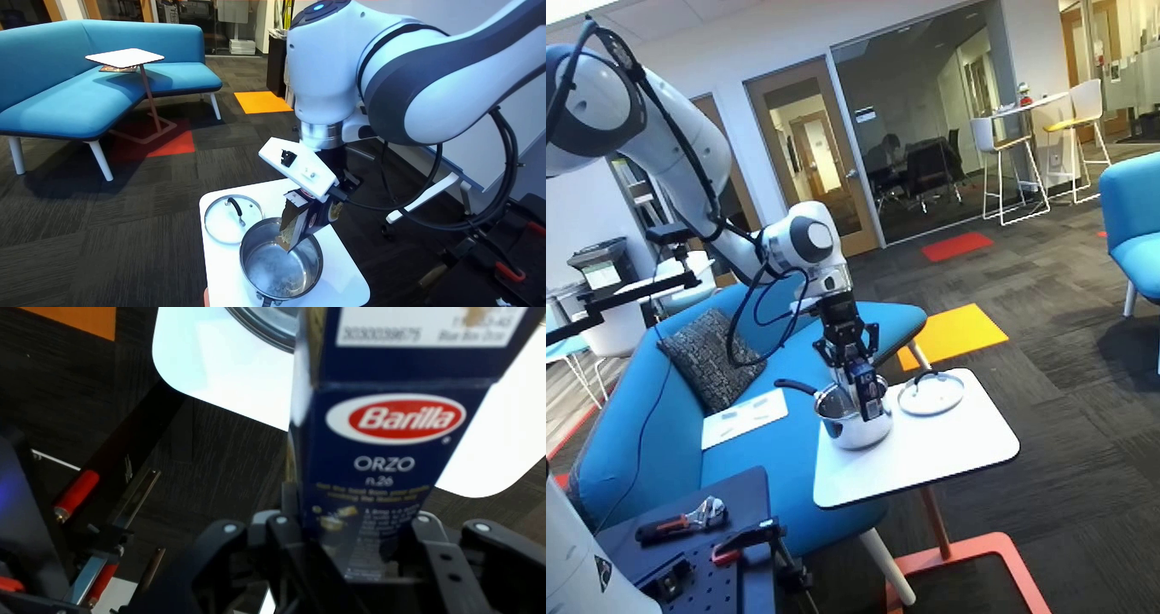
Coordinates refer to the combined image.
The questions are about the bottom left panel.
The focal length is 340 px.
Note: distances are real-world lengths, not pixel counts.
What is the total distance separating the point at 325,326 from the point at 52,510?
33.8cm

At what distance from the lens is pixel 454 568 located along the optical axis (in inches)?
3.63

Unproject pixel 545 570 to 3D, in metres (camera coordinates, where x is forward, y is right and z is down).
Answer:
(0.098, 0.077, 0.031)

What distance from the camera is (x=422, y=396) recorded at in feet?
0.23

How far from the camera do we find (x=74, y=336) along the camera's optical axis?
100.2 centimetres

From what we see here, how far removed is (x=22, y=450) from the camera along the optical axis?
26.0cm

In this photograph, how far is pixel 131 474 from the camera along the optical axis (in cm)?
67.3

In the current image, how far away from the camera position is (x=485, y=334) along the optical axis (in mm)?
61

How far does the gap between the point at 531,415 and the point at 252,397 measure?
284 mm

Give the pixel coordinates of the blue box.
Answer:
(386,460)

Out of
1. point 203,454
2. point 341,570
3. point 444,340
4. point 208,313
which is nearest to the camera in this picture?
point 444,340

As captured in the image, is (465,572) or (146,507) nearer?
(465,572)

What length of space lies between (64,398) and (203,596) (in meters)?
1.27

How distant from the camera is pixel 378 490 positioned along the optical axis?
0.10 m

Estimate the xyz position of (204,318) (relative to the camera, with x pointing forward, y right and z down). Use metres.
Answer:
(0.323, -0.064, -0.134)

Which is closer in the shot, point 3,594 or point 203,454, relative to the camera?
point 3,594

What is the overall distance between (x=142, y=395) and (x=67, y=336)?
0.26m

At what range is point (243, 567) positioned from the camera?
0.12 metres
